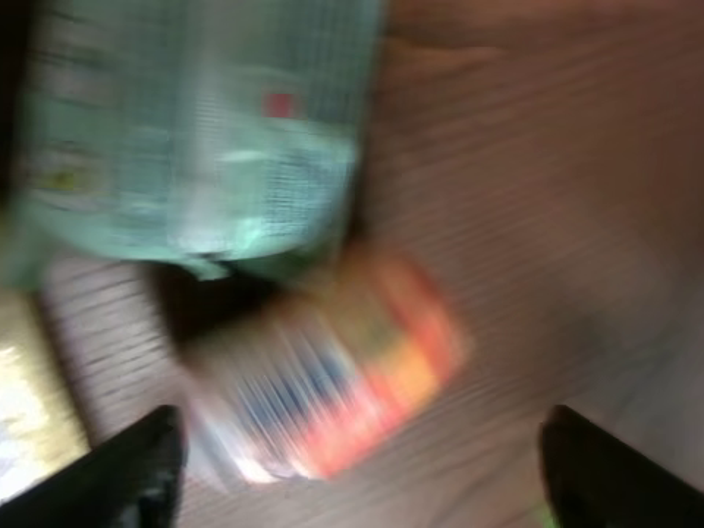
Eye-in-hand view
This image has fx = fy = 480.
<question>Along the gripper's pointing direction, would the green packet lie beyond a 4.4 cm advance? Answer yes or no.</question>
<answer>no</answer>
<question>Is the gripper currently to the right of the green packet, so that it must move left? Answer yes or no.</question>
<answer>yes</answer>
